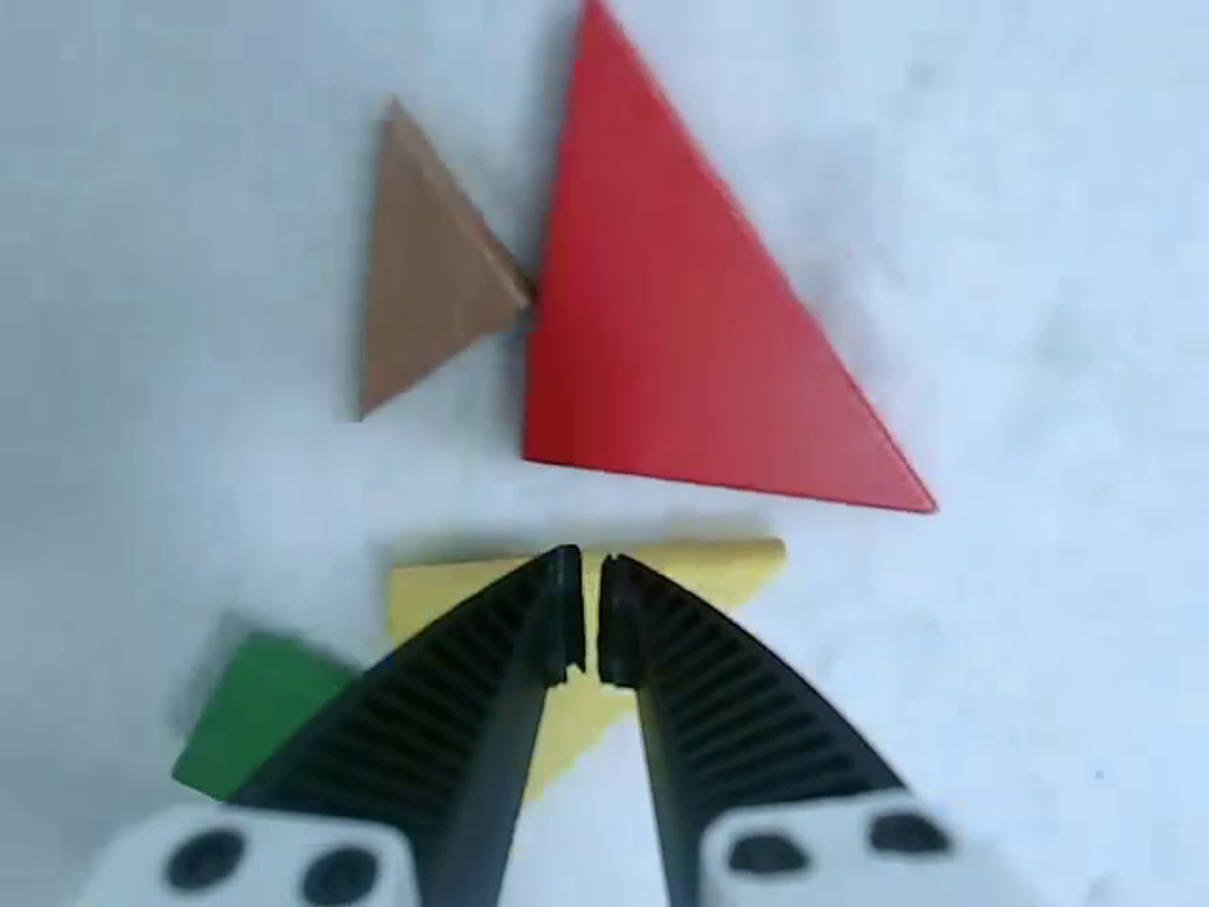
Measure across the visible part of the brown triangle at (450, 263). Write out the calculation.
Physical span ≈ 2.2 cm
Edge pixels: (367, 258), (523, 268)
Span in the image = √((523 - 367)² + (268 - 258)²) = 156 px
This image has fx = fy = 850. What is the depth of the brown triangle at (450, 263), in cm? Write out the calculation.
Distance from the camera = focal length × physical span / span in the image = 850 × 2.2 / 156 = 12.0 cm
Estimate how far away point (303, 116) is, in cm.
12.2
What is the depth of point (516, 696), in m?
0.103
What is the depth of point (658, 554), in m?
0.140
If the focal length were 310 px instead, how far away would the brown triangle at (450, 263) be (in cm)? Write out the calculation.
Distance from the camera = focal length × physical span / span in the image = 310 × 2.2 / 156 = 4.4 cm
